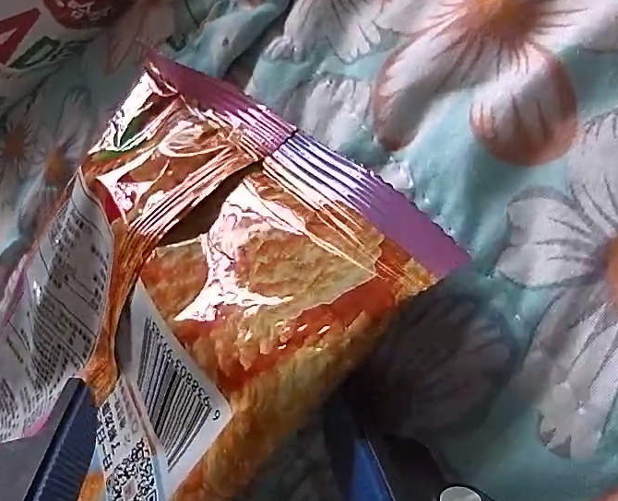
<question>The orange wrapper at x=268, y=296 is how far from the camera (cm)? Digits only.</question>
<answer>10.2</answer>
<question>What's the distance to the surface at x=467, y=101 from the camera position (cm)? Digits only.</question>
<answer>11.3</answer>
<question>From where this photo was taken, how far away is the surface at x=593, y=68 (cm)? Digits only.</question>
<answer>9.5</answer>
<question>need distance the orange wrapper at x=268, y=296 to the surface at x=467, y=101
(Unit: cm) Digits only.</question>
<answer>5.8</answer>
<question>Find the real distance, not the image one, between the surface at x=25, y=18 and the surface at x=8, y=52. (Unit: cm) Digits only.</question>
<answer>1.9</answer>
